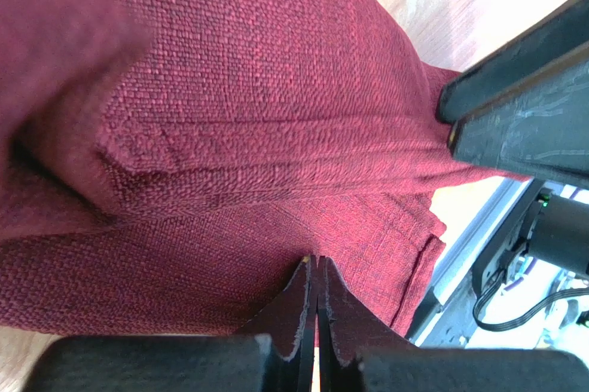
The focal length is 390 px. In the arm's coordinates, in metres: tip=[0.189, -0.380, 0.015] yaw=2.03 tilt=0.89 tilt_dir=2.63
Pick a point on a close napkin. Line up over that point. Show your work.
Close napkin: pixel (21, 90)
Going straight down, the gripper lands at: (314, 266)
Offset right in the image ~ -0.078 m
Offset up in the image ~ 0.071 m
Image right, in the arm's axes = (cos(yaw), sin(yaw)) = (cos(2.03), sin(2.03)) = (-0.443, 0.896)
Image up, in the arm's axes = (-sin(yaw), cos(yaw)) = (-0.896, -0.443)
Move = offset right * image right + offset up * image up = -0.078 * (-0.443, 0.896) + 0.071 * (-0.896, -0.443) = (-0.029, -0.101) m
New position = tip + move = (0.189, -0.380) + (-0.029, -0.101) = (0.160, -0.481) m
Length of the move = sqrt((-0.029)**2 + (-0.101)**2) = 0.105 m
Lined up before the move (within 0.02 m)? 0.105 >= 0.02, so no
